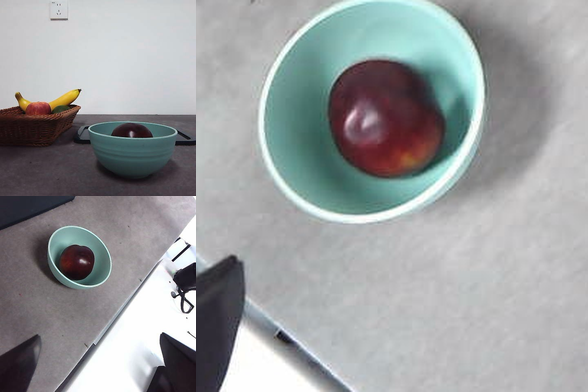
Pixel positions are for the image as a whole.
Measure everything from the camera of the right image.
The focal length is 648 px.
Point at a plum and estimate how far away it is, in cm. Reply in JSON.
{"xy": [385, 117], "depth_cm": 31.5}
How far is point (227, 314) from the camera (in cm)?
11.2
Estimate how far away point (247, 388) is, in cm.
35.8
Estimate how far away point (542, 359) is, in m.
0.314
